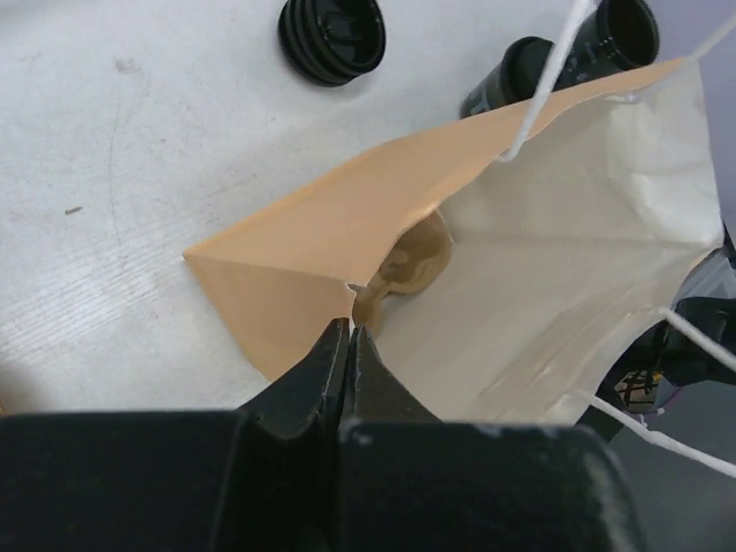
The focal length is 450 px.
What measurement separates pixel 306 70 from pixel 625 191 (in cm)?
29.4

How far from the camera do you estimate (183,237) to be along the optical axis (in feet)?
1.247

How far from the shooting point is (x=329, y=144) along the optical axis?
44.4cm

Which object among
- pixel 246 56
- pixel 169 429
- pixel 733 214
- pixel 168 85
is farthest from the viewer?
pixel 733 214

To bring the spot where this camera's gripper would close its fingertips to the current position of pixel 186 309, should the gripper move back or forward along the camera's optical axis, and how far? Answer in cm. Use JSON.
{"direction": "forward", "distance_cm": 22.6}

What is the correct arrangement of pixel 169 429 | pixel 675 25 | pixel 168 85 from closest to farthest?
pixel 169 429, pixel 168 85, pixel 675 25

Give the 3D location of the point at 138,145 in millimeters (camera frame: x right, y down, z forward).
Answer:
(-189, -113, 373)

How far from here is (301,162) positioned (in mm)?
431

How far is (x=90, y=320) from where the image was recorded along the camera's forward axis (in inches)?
13.64

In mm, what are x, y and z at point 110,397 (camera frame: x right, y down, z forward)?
(-197, 90, 347)

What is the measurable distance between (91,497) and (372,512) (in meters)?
0.019

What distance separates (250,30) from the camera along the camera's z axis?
1.385 ft

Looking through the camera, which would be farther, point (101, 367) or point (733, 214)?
point (733, 214)

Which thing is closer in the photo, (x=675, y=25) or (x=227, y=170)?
(x=227, y=170)

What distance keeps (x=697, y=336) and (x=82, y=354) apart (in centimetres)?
57.1

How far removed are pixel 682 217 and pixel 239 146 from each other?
1.120 feet

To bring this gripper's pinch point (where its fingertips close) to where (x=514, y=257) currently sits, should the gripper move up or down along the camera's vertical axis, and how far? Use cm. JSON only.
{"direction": "up", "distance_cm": 3.4}

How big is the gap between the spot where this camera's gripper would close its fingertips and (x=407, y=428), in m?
0.117

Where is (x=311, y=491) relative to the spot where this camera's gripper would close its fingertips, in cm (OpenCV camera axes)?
(-0.2, 0.9, -9.3)

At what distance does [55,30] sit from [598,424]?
685 mm

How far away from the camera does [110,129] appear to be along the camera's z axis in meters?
0.365

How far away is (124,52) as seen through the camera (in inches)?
14.77

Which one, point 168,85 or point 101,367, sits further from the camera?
point 168,85

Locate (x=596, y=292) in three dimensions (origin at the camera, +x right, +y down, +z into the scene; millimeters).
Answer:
(144, 7, 280)

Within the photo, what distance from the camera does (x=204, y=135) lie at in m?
0.395

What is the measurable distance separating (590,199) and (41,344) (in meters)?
0.393

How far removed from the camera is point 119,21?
37.6 cm
